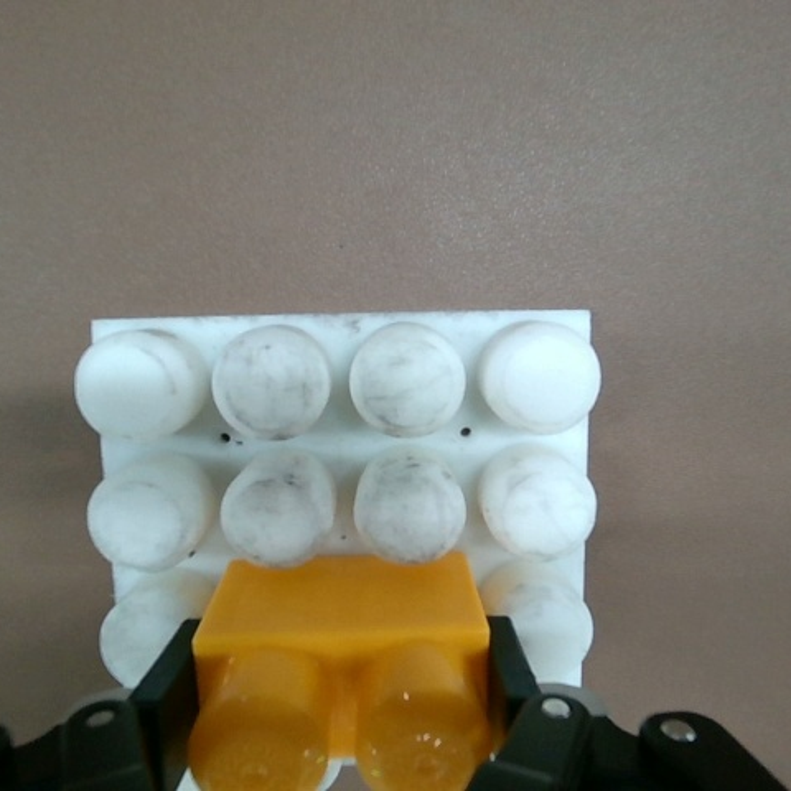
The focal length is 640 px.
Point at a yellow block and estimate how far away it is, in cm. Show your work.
Position in the image: (335, 658)
Opposite edges: (198, 674), (485, 670)
Apparent size = sqrt((485 - 198)**2 + (674 - 670)**2) = 287 px
Actual size ~ 6.0 cm
Distance = focal length * actual size / apparent size = 640 * 6.0 / 287 = 13.4 cm
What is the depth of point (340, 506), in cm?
16.8
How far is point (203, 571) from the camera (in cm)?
17.2
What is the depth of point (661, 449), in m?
0.176
